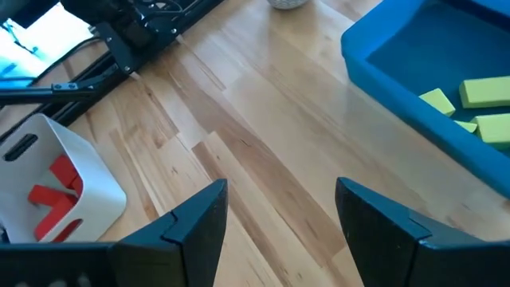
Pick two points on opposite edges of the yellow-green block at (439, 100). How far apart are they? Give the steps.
True size: about 3.2 cm
Endpoints: (428, 92), (454, 110)
Size in pixels = sqrt((454 - 428)^2 + (110 - 92)^2) = 32 px
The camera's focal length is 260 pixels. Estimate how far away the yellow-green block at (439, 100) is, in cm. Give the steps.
Distance = focal length * true size / size in pixels = 260 * 3.2 / 32 = 26.0 cm
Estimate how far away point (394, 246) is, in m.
0.068
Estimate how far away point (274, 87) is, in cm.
38.2
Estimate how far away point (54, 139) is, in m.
0.414
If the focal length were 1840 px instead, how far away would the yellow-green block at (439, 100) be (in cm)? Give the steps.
Distance = focal length * true size / size in pixels = 1840 * 3.2 / 32 = 184.0 cm
